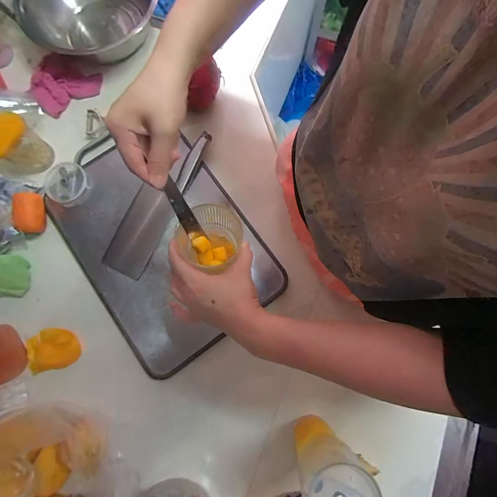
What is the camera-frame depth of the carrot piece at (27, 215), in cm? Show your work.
Opposite edges: (29, 191), (29, 234)
Physical size parallel to the image plane ≈ 8.1 cm
Size in the image = 234 − 191 = 43 px
Focal length ≈ 280 px
Distance = focal length × physical size / size in the image = 280 × 8.1 / 43 = 52.7 cm
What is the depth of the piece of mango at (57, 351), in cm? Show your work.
Opposite edges: (26, 351), (81, 351)
Physical size parallel to the image plane ≈ 9.9 cm
Size in the image = 81 − 26 = 55 px
Distance = focal length × physical size / size in the image = 280 × 9.9 / 55 = 50.4 cm
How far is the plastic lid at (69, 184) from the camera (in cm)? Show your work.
Opposite edges: (43, 187), (91, 187)
Physical size parallel to the image plane ≈ 9.4 cm
Size in the image = 91 − 43 = 48 px
Distance = focal length × physical size / size in the image = 280 × 9.4 / 48 = 54.8 cm
